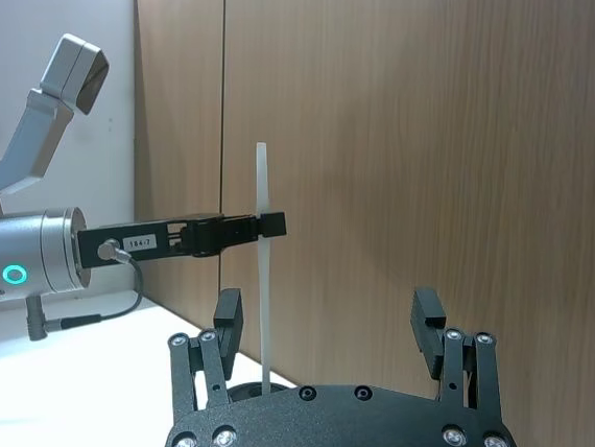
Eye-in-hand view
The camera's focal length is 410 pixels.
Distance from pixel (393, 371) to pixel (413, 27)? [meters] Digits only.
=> 0.368
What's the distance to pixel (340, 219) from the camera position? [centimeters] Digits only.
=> 50.1
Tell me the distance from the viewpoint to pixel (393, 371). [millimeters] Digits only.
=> 460
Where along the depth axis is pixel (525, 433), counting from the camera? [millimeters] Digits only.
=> 360
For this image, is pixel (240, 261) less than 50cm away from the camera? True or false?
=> False
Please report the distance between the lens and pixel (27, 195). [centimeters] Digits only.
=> 80.3
